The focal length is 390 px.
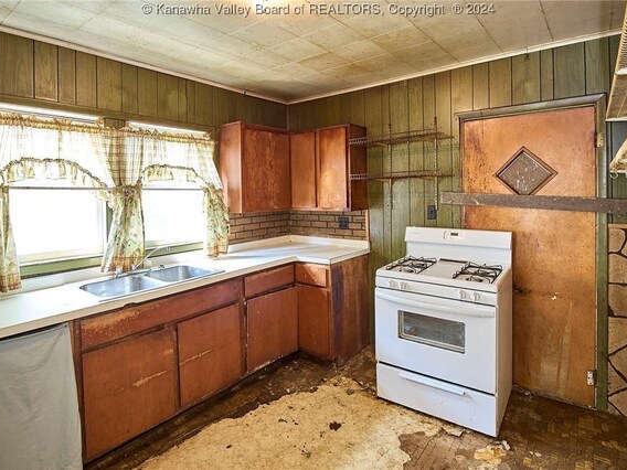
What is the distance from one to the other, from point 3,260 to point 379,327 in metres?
2.25

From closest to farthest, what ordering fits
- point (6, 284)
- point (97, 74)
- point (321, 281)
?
point (6, 284), point (97, 74), point (321, 281)

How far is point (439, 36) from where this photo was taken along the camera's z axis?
2423 millimetres

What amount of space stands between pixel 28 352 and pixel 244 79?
2448 millimetres

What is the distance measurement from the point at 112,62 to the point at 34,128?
2.28ft

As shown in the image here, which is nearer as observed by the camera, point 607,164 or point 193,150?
point 607,164

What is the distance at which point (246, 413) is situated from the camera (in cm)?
256

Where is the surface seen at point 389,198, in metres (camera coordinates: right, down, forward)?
(0.66, -0.32, 3.40)

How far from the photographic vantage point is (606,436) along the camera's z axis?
2264 millimetres

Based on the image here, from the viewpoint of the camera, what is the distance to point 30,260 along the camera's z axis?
2.38 m

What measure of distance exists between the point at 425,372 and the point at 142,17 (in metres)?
2.63

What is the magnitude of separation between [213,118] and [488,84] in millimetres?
2170

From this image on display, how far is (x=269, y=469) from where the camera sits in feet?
6.72

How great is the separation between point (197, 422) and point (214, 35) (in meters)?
2.37

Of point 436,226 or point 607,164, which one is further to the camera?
point 436,226

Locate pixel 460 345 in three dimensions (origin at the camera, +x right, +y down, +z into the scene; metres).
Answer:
(0.90, 0.67, 2.38)

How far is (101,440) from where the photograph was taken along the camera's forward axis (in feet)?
6.80

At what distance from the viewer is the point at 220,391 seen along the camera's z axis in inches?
106

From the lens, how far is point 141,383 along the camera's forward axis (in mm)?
2238

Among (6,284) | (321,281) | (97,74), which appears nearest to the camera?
(6,284)

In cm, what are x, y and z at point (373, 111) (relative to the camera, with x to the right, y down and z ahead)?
(53, -108, 344)

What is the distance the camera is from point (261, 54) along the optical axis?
269 centimetres
